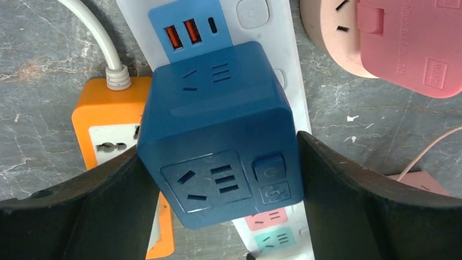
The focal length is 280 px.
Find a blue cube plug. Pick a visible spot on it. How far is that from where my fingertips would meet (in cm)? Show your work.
Where the fingertips would meet: at (229, 139), depth: about 14.9 cm
Blue cube plug: at (217, 150), depth: about 10.8 cm
Ahead = object depth - fingertip depth = 10.8 - 14.9 = -4.1 cm
Right of the fingertips: about -0.4 cm
Down from the fingertips: about -0.1 cm
Straight-line distance = sqrt(ahead^2 + right^2 + down^2) = sqrt((-4.1)^2 + (-0.4)^2 + (-0.1)^2) = 4.1 cm
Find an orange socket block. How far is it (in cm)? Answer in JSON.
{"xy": [107, 112], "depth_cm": 15.7}
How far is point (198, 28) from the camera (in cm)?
13.8
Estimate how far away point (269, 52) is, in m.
0.150
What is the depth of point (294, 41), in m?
0.150
